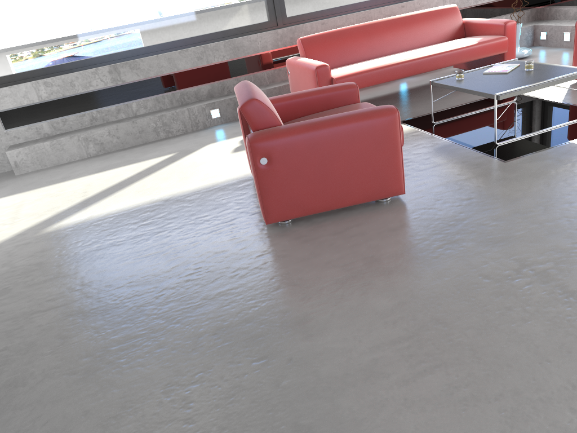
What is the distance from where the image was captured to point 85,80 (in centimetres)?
613

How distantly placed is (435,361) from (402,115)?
3.83 meters

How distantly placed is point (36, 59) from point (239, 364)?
531 centimetres

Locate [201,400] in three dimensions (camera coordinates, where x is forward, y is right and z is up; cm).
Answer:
(214, -37, -79)

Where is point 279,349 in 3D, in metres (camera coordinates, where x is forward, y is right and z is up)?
(2.35, -0.04, -0.62)

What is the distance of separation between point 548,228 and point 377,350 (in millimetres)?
1406

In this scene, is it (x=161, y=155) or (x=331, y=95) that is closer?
(x=331, y=95)

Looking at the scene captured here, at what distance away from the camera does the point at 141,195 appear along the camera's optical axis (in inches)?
181

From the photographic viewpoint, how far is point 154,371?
2.36 metres

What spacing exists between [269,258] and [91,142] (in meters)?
3.92

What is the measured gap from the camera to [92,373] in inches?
95.4

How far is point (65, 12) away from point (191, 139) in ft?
6.88

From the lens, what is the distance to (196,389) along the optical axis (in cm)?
220

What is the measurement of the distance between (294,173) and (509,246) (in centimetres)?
139

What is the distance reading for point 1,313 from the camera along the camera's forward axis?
3.09 metres

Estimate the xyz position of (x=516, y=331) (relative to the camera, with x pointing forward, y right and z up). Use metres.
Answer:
(2.19, 1.00, -0.50)

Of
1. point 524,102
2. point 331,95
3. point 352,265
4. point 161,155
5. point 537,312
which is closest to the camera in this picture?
point 537,312

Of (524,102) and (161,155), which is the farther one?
(161,155)

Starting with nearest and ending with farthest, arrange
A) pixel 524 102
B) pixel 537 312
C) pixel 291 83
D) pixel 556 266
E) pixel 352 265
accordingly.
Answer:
pixel 537 312 < pixel 556 266 < pixel 352 265 < pixel 524 102 < pixel 291 83

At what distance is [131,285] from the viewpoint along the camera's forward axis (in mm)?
3129

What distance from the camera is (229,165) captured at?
493 cm

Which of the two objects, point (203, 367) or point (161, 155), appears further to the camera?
point (161, 155)

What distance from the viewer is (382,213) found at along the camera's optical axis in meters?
3.43
